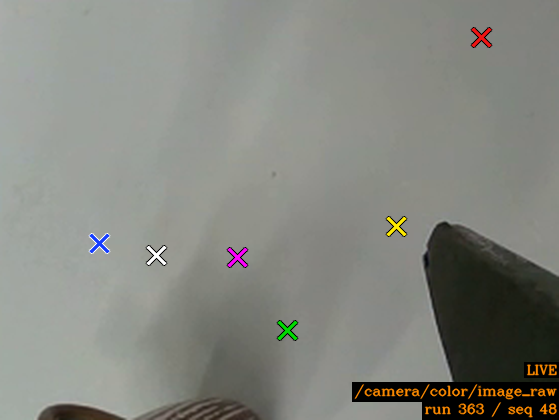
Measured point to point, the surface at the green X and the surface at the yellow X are 68 millimetres apart.
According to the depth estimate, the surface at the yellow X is 336 millimetres from the camera.
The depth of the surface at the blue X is 392 millimetres.
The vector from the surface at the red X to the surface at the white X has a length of 178 millimetres.
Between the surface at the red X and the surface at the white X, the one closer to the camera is the surface at the red X.
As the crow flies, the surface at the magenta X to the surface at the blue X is 76 millimetres.
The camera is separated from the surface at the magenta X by 365 millimetres.
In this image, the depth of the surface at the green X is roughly 359 millimetres.
